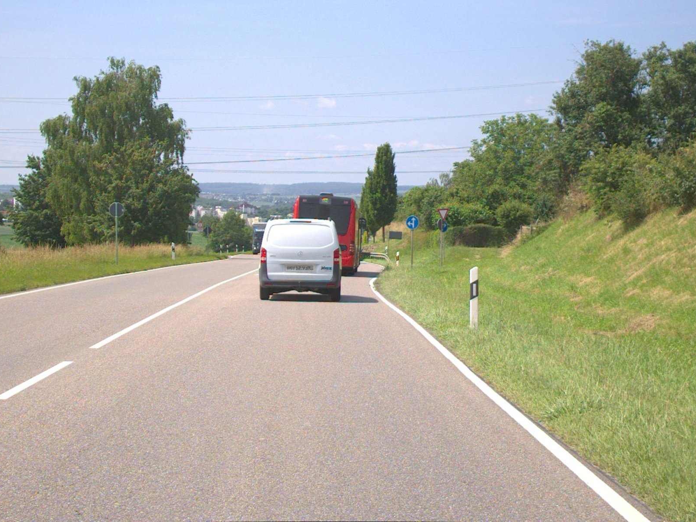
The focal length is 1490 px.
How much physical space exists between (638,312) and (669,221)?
10.3 meters

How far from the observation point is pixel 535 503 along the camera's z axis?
331 inches

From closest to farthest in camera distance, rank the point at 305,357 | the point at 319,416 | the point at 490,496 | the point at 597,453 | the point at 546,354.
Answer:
the point at 490,496, the point at 597,453, the point at 319,416, the point at 546,354, the point at 305,357

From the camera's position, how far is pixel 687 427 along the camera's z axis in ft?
33.5

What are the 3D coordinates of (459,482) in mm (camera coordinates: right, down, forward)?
(683, 1353, 9169)

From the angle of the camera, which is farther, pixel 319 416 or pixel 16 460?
pixel 319 416

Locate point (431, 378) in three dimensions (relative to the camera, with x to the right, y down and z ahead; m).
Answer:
(0.88, 1.23, 15.72)

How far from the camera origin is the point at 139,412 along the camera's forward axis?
12.3 meters

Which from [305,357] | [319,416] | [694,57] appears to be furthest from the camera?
[694,57]

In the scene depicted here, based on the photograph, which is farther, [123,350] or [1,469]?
[123,350]

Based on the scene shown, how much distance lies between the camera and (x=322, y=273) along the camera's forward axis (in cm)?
3289

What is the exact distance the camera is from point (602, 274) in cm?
3611

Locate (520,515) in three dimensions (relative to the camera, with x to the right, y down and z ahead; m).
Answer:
(0.93, 1.37, 8.09)

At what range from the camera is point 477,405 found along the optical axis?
13408 mm

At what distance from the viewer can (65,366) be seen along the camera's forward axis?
16.1 meters

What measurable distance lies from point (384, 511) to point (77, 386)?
667 cm

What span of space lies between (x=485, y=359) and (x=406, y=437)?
634 cm

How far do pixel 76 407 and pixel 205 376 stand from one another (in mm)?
3067

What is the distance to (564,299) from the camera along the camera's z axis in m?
34.3

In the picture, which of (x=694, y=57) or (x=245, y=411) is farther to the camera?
(x=694, y=57)

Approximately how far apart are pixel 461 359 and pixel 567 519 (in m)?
10.3

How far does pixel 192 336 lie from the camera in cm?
2131

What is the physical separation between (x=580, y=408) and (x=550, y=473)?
234cm
